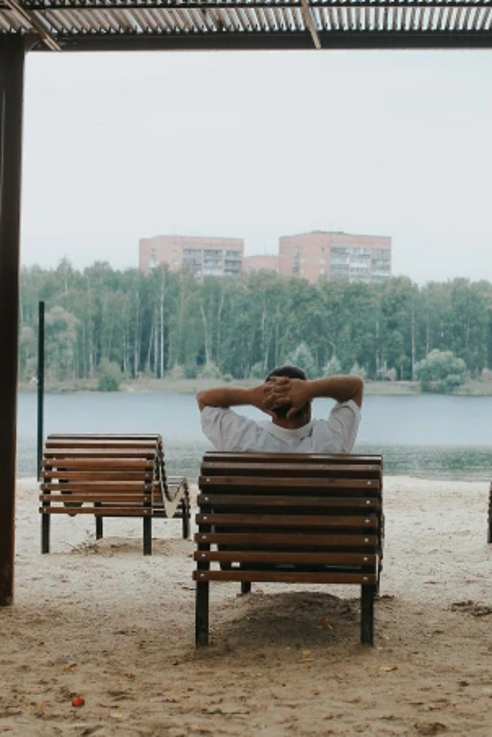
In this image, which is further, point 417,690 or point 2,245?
point 2,245

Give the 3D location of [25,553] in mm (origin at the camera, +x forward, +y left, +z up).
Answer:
(10325, 2028, -1705)

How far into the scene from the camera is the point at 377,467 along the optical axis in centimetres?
617

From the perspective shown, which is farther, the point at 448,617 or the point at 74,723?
the point at 448,617

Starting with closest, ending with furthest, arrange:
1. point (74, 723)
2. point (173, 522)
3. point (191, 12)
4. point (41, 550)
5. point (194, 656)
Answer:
1. point (74, 723)
2. point (194, 656)
3. point (191, 12)
4. point (41, 550)
5. point (173, 522)

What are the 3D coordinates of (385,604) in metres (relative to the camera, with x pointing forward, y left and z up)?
(7.57, -0.95, -1.62)

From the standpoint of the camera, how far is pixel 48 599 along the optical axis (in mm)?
7890

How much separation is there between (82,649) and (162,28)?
4.37 m

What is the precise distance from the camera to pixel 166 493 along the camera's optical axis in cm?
1076

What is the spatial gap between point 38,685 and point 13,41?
454 cm

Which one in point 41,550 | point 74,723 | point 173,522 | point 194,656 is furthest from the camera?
point 173,522

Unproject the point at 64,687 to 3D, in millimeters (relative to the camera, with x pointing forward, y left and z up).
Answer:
(5462, 888, -1560)

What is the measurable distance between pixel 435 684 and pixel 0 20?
5.47m

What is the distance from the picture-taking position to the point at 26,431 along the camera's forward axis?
69454 mm

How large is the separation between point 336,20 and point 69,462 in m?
4.82

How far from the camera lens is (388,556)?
10016mm

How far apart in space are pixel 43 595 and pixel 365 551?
2950 millimetres

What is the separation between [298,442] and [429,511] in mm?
7977

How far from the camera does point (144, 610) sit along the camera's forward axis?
7.46 meters

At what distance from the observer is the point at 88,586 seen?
8447 mm

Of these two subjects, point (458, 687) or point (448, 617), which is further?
point (448, 617)

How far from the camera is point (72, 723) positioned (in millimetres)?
4830

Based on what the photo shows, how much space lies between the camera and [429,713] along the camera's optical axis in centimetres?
486
